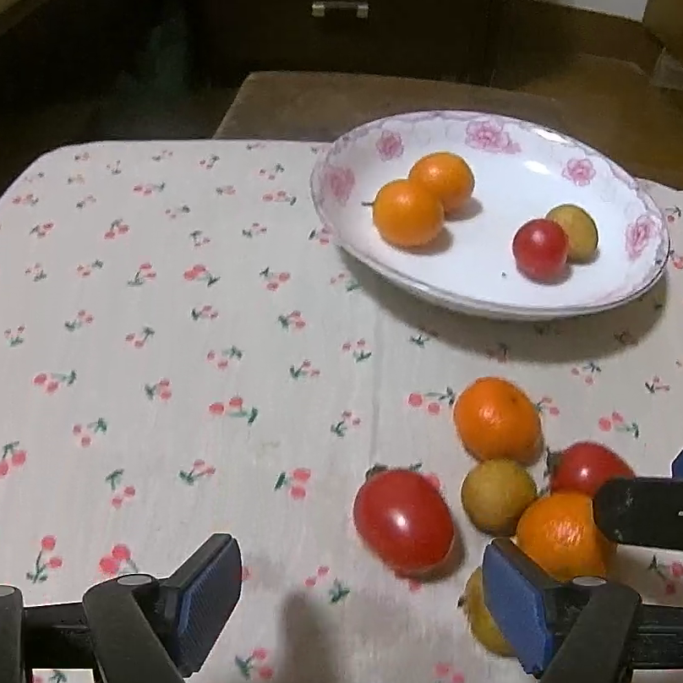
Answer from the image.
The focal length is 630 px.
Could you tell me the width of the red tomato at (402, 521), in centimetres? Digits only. 2.8
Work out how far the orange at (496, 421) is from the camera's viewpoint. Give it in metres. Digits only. 0.227
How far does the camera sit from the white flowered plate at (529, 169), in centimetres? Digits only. 35.9
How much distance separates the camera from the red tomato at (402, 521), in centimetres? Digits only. 19.5
